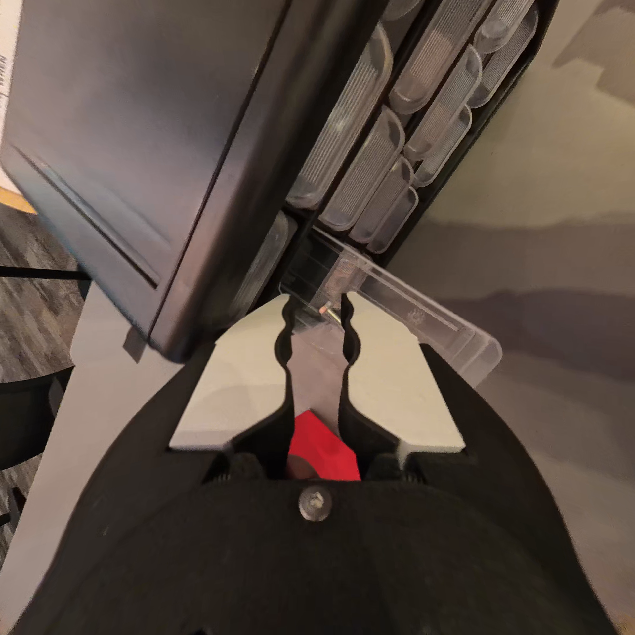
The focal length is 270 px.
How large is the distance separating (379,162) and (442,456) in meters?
0.12

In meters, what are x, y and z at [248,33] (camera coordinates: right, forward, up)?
(-0.018, 0.070, 0.075)

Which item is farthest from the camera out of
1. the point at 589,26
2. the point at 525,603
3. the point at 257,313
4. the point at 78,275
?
the point at 78,275

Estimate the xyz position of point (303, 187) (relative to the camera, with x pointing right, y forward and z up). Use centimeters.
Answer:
(-0.5, 9.2, 4.5)

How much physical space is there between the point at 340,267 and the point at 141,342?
419mm

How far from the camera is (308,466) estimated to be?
23.2cm

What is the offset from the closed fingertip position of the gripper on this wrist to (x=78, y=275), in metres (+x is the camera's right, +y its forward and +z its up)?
(-1.286, 1.293, 0.215)

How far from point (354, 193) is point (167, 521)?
0.14 metres

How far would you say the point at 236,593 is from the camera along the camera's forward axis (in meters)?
0.04

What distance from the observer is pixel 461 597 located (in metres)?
0.04

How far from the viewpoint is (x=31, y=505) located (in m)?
0.71

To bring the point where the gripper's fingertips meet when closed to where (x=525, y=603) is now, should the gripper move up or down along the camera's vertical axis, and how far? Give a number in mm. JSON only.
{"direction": "down", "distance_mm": 52}

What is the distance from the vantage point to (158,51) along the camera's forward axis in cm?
8.4

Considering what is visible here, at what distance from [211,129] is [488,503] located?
0.12 meters

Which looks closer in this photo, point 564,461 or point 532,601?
point 532,601

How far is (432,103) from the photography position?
5.85 inches

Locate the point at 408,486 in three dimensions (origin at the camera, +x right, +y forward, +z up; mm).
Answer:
(17, 51, -33)

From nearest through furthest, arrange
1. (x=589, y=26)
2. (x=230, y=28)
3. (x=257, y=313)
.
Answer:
(x=230, y=28), (x=257, y=313), (x=589, y=26)

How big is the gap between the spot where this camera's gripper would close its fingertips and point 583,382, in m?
0.23

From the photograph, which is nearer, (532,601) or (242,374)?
(532,601)

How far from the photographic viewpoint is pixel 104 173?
3.99 inches

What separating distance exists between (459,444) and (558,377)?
0.23 metres

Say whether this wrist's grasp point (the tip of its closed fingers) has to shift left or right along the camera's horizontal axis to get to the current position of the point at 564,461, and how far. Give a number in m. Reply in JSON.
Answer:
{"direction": "right", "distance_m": 0.204}

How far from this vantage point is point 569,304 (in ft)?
0.70

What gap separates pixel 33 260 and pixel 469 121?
289.6cm

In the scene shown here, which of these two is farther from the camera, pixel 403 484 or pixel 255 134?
pixel 255 134

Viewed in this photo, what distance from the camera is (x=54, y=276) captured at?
1.39 meters
